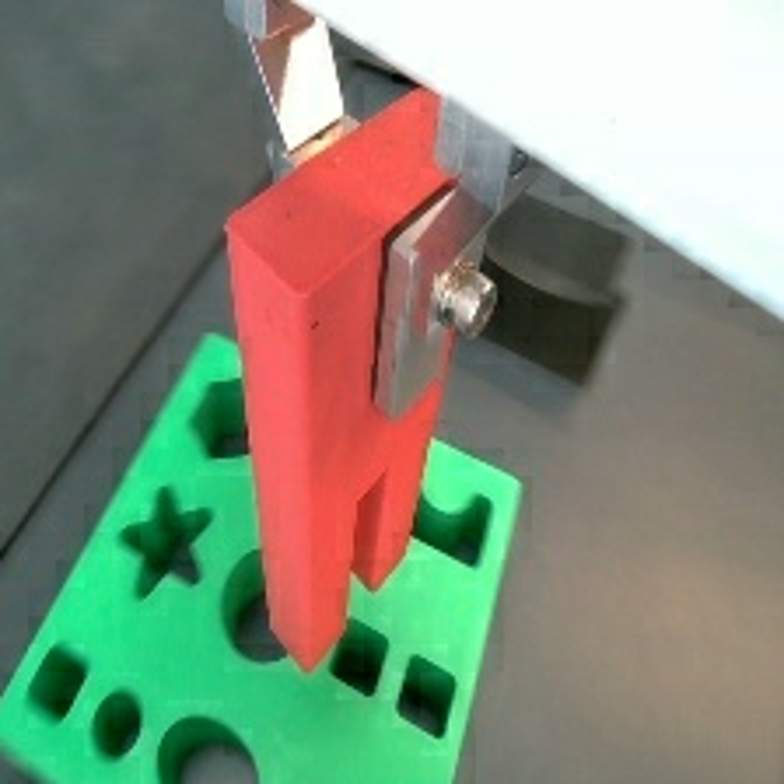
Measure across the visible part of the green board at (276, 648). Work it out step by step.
Physical span ≈ 22.7 cm
Opposite edges: (83, 557), (459, 736)
Span in pixels = √((459 − 83)² + (736 − 557)²) = 416 px
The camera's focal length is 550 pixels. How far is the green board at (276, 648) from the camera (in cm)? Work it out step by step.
Distance from the camera = focal length × physical span ÷ span in pixels = 550 × 22.7 ÷ 416 = 30.0 cm
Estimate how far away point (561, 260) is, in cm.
47.6
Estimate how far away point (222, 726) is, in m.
0.292
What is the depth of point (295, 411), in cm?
13.2
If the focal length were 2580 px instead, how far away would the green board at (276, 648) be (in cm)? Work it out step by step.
Distance from the camera = focal length × physical span ÷ span in pixels = 2580 × 22.7 ÷ 416 = 140.8 cm
